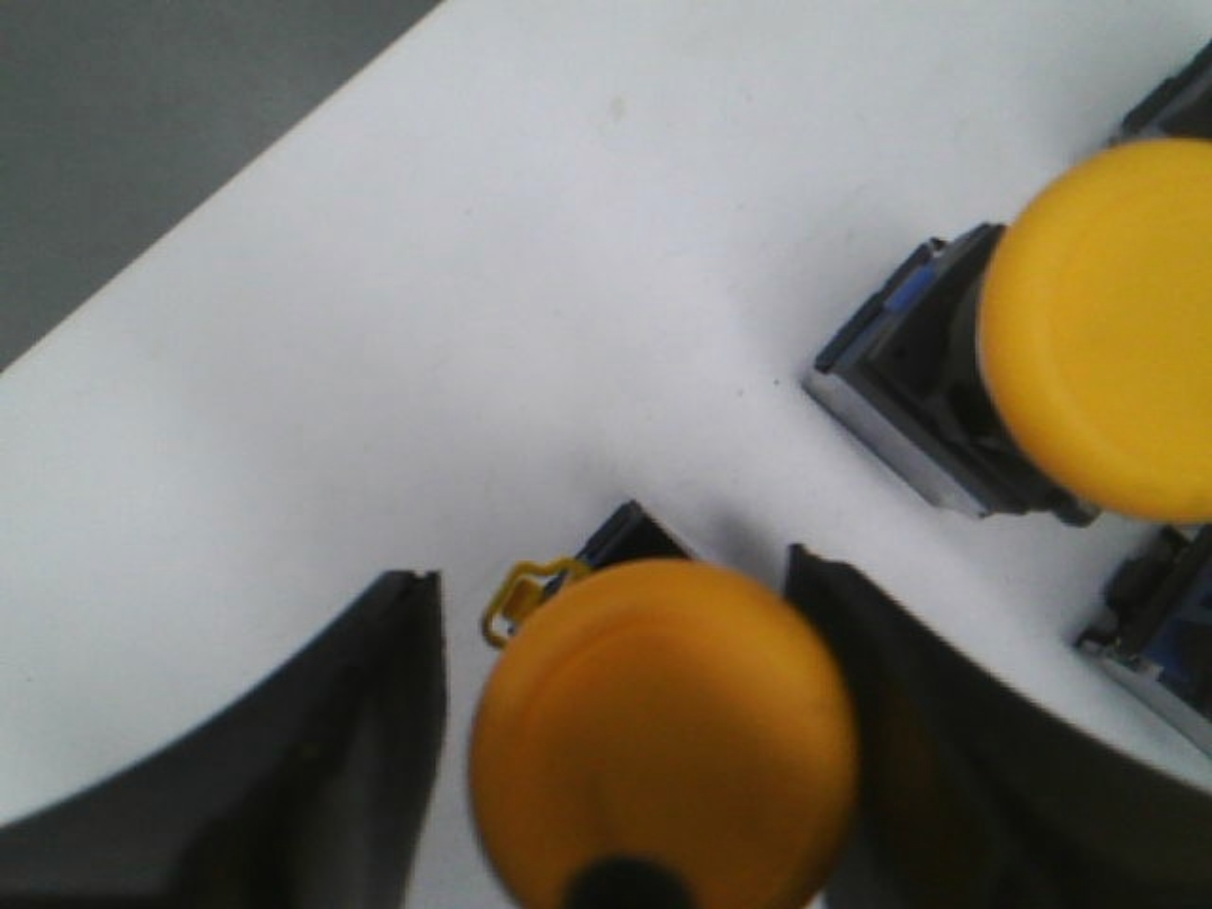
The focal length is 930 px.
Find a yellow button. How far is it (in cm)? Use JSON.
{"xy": [663, 741], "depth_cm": 8.7}
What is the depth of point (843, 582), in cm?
11.2
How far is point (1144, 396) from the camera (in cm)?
9.1
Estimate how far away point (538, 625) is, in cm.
9.3
